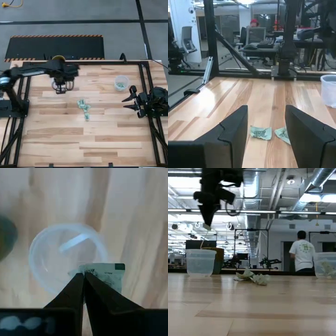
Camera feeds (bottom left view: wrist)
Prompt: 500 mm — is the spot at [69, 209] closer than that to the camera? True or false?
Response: true

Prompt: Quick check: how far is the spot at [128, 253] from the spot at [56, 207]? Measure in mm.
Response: roughly 147 mm

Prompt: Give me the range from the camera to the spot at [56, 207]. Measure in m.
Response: roughly 0.26 m

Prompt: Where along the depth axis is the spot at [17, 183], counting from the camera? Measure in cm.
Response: roughly 25 cm

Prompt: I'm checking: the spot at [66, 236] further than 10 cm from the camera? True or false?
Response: true

